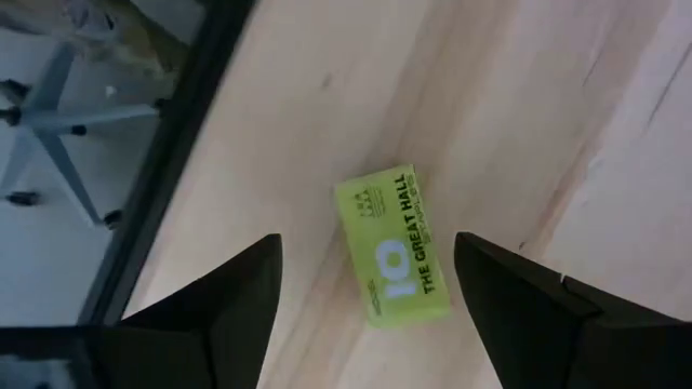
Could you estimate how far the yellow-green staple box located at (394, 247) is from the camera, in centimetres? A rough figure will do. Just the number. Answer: 12
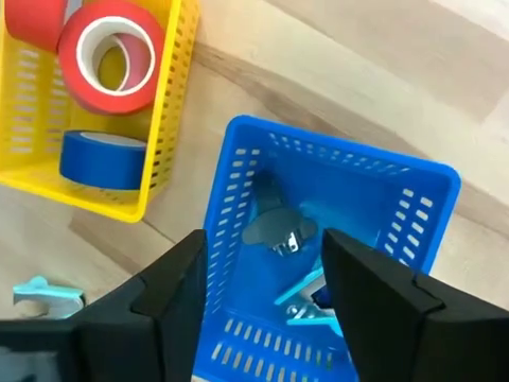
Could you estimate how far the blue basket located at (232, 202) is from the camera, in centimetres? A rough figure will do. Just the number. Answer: 21
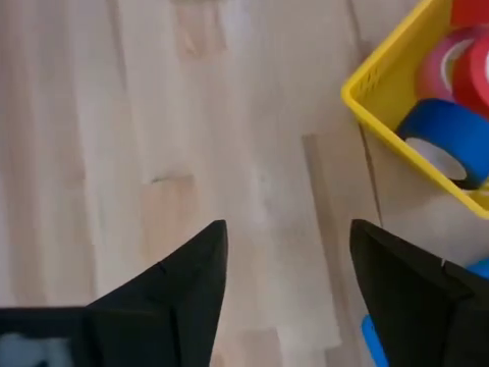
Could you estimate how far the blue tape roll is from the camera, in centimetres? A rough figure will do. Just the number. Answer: 18
